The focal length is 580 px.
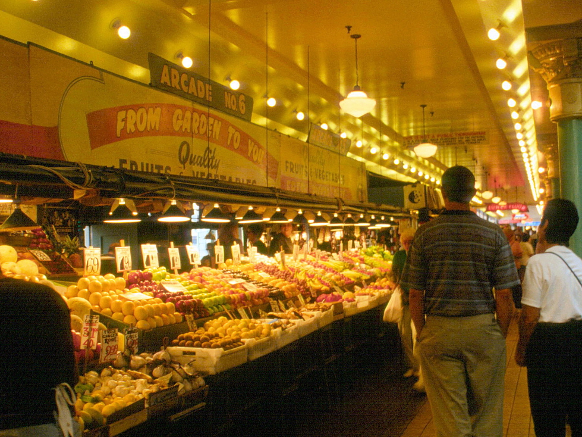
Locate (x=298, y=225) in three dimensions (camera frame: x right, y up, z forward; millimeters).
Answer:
(189, -199, 15289)

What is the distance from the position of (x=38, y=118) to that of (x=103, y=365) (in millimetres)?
2186

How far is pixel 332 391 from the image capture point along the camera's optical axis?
7.47 metres

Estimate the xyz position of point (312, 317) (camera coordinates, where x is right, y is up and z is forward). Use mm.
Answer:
(272, -1221, 7119)

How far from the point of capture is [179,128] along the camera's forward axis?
269 inches

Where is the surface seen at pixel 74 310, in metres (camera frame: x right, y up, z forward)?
(-2.00, -0.85, 5.30)

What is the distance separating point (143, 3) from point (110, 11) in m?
0.42

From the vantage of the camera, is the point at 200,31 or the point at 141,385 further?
the point at 200,31

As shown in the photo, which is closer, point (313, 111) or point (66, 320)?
point (66, 320)

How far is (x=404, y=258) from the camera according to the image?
8054mm

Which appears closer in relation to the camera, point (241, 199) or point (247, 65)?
point (241, 199)

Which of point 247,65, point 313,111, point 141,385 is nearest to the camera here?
point 141,385

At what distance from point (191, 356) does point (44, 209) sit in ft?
20.1

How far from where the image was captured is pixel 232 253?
9.29 m

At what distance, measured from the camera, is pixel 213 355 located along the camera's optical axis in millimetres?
4995

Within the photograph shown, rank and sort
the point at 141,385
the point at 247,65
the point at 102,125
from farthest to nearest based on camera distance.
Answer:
the point at 247,65, the point at 102,125, the point at 141,385

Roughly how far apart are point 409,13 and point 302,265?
4.96m

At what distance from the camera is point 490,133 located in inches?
606

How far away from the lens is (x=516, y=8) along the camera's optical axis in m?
7.07

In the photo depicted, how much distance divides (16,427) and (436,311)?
245cm

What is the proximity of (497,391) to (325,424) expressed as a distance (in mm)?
3058

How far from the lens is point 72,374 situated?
10.1 feet

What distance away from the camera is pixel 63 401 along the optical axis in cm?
291
